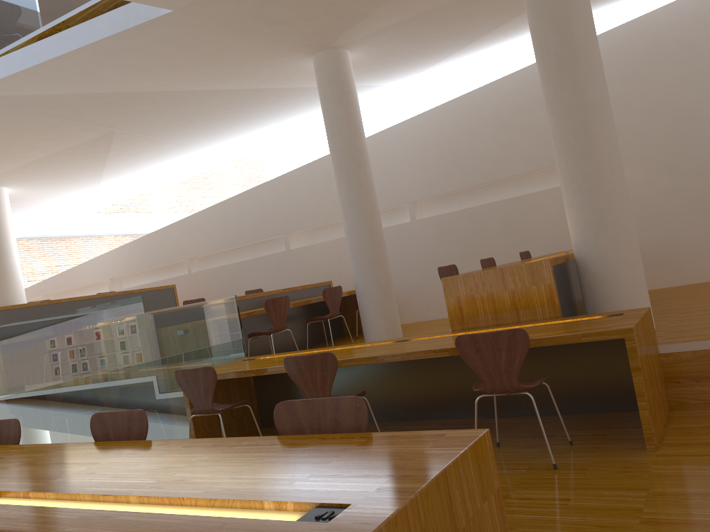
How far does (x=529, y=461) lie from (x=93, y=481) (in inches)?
83.8

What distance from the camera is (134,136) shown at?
8.88 m

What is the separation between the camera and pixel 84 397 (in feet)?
13.4

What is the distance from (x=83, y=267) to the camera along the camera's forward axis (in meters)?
12.2

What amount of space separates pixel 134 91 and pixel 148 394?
14.2 feet

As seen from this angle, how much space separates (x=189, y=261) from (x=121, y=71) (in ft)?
14.9

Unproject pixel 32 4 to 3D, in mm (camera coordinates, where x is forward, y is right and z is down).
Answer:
(6256, -3284, -2663)

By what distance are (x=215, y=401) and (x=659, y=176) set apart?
17.4 feet

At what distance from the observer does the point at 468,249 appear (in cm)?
804

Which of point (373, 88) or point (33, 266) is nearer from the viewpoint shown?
point (373, 88)

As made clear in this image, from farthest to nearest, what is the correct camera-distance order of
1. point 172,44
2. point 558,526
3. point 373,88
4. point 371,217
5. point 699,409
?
point 373,88
point 371,217
point 172,44
point 699,409
point 558,526

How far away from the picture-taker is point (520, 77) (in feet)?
24.7

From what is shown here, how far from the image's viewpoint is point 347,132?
6.70 meters

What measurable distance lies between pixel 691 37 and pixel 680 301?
307cm

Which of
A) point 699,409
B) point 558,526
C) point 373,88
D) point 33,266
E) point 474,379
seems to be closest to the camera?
point 558,526

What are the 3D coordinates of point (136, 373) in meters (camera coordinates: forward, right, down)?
(4.43, -1.57, 0.78)

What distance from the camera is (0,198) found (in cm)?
1054

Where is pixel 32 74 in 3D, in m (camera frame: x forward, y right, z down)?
(6.44, -3.38, -2.01)

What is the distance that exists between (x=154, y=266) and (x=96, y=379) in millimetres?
7282

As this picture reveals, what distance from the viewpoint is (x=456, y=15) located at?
20.9 feet

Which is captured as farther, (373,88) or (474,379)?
(373,88)

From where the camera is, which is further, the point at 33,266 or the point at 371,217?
the point at 33,266

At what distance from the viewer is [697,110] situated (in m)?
6.59
